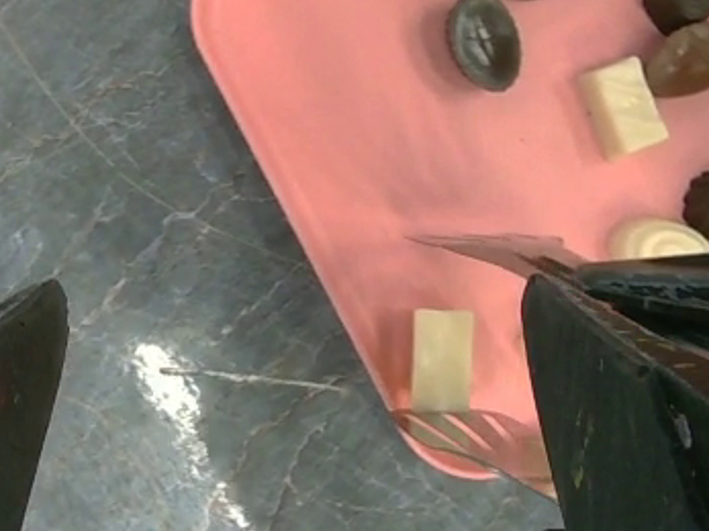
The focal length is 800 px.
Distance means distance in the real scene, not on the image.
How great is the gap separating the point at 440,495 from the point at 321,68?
16.6 centimetres

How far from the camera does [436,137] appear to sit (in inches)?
11.82

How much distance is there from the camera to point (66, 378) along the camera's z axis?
29.0 cm

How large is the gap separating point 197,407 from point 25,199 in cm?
9.9

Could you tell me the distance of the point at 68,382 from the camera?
29.1 cm

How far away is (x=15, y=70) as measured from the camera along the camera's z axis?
0.920 feet

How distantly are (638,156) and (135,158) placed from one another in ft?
0.625

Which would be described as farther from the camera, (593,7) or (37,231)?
(593,7)

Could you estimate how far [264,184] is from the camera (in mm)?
296

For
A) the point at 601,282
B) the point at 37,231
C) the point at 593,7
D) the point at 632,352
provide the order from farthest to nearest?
the point at 593,7 > the point at 37,231 > the point at 601,282 > the point at 632,352

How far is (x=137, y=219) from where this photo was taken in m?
0.290

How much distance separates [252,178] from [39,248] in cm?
8.2

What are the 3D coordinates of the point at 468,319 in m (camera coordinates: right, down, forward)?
(0.041, 0.019, 0.293)

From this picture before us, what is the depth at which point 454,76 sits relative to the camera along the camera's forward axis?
300 mm

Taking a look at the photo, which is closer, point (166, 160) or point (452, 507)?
point (166, 160)

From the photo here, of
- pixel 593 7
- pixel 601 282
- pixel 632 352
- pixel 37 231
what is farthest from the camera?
pixel 593 7

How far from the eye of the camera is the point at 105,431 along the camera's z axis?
11.57 inches

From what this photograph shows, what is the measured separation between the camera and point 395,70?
0.972 feet

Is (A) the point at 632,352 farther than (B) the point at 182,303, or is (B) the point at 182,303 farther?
(B) the point at 182,303

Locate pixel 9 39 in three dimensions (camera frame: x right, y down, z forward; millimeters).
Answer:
(-126, -82, 279)

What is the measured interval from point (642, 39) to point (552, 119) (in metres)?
0.048

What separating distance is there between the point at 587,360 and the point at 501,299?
0.188m

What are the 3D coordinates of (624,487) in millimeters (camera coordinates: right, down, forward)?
(35, 29, 109)
